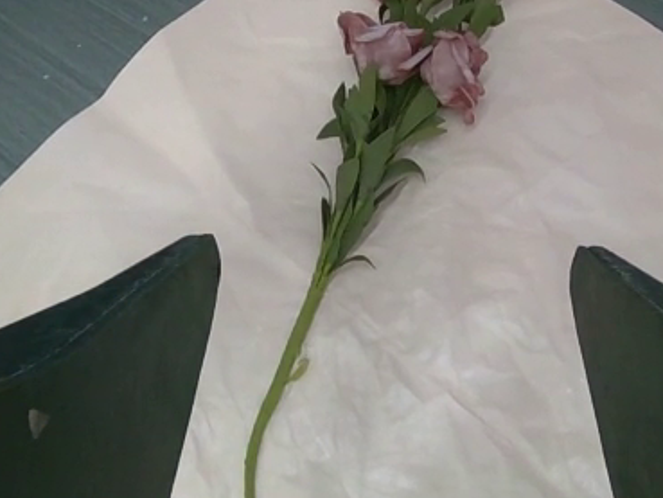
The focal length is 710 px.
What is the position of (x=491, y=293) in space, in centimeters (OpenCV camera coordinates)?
(8.7, 2.4, 37.9)

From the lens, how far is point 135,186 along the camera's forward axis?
426 mm

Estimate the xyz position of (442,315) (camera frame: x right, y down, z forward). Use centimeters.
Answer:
(6.0, 3.5, 38.0)

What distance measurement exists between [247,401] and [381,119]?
0.167 m

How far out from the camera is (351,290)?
391mm

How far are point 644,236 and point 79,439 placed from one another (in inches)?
13.76

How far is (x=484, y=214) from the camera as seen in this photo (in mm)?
393

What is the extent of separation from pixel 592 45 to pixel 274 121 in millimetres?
204

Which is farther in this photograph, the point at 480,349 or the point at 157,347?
the point at 480,349

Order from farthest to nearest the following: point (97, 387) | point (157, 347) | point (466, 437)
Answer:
point (466, 437), point (157, 347), point (97, 387)

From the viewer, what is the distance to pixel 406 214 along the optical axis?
0.399 metres

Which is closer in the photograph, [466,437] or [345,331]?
[466,437]

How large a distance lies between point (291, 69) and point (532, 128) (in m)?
0.154

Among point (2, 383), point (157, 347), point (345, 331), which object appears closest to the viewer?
point (2, 383)

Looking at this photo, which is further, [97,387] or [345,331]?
[345,331]

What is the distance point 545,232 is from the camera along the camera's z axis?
1.265ft

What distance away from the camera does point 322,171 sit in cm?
41.4

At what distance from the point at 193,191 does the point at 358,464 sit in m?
0.179

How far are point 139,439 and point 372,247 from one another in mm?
287

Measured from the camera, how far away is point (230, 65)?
0.444m

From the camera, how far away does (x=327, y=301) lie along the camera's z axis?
1.283ft

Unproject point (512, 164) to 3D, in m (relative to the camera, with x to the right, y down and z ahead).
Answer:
(0.106, -0.049, 0.400)

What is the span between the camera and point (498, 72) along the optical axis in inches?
16.52
